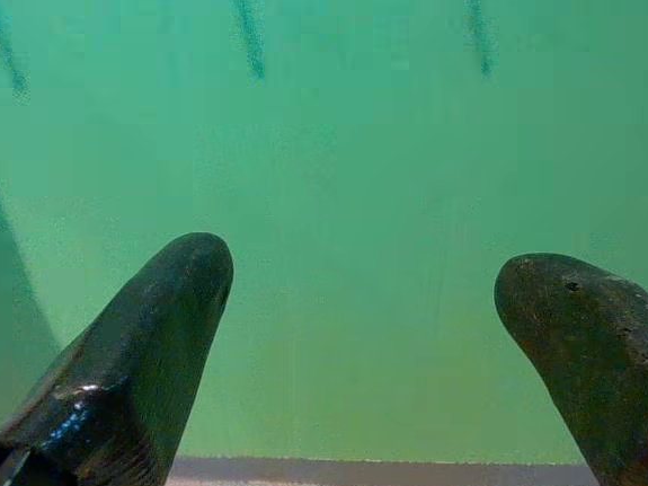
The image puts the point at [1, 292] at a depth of twenty-five centimetres.
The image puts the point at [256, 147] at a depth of twenty-one centimetres.
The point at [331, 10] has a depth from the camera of eighteen centimetres.
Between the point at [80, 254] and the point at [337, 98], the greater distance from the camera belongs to the point at [80, 254].
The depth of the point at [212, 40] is nineteen centimetres.
